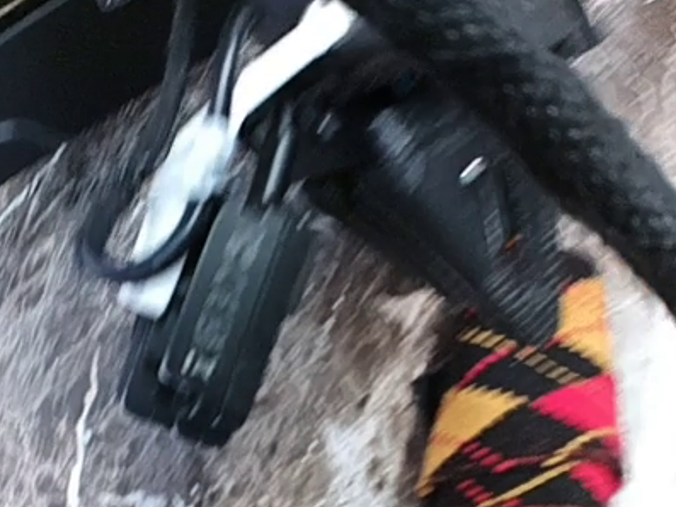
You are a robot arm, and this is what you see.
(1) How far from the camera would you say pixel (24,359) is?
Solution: approx. 9.1 inches
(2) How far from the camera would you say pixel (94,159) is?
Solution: approx. 11.3 inches
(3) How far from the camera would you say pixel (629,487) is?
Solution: approx. 6.2 inches
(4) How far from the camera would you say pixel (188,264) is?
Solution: approx. 4.3 inches
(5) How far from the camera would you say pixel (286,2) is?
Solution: approx. 5.2 inches
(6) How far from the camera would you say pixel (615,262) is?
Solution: approx. 7.9 inches
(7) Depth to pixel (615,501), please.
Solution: approx. 6.2 inches
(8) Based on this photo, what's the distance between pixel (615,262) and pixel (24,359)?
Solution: approx. 9.7 inches
